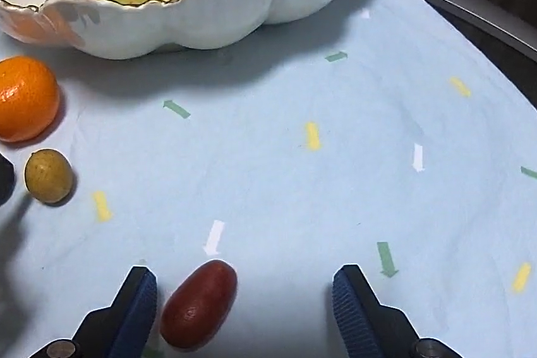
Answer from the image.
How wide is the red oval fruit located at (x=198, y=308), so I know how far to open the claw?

Somewhere near 0.018 m.

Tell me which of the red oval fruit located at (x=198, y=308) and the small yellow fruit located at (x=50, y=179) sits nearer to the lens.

The red oval fruit, by the look of it.

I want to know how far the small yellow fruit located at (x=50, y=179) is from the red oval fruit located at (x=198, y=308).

roughly 0.081 m

